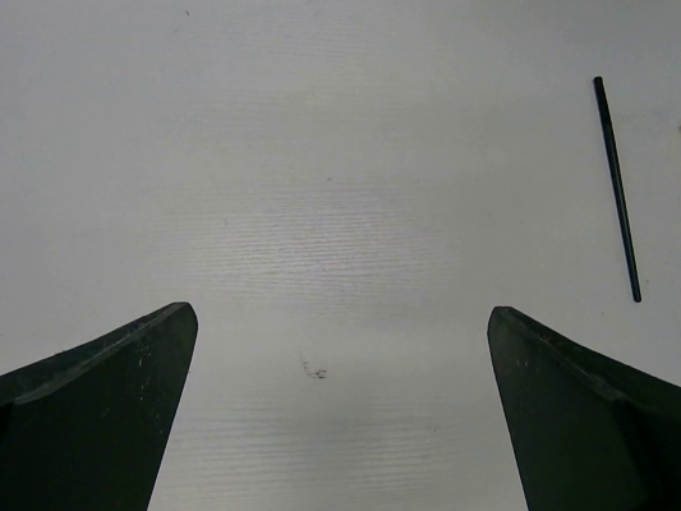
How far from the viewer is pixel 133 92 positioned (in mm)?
349

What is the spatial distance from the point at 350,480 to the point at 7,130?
32.8 centimetres

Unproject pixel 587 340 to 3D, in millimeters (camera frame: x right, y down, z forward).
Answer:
(166, 57, 328)

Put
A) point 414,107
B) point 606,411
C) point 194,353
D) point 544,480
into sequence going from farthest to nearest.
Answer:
point 414,107 → point 194,353 → point 544,480 → point 606,411

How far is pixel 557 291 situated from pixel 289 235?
18.5cm

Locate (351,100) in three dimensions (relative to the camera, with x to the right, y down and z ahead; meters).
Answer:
(0.008, -0.108, 0.348)

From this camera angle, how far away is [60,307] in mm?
330

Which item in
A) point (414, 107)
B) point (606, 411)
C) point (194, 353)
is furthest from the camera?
point (414, 107)

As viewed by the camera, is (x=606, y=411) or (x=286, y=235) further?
(x=286, y=235)

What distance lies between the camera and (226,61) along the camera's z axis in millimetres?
352

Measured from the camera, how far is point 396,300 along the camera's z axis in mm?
331

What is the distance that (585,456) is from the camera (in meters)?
0.085

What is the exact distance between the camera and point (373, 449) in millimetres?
319

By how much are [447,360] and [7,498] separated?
282 millimetres

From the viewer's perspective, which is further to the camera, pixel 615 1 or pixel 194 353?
pixel 615 1

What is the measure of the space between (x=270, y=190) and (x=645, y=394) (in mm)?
287

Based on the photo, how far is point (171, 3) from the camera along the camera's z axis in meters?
0.357

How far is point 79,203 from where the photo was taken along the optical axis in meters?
0.339

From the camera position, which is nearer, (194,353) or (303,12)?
(194,353)

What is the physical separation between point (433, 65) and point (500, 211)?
0.374 ft

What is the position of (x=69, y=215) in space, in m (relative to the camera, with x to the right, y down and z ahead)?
(-0.180, -0.027, 0.338)

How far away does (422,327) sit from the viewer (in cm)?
32.9

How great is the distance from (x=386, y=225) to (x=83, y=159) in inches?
8.26
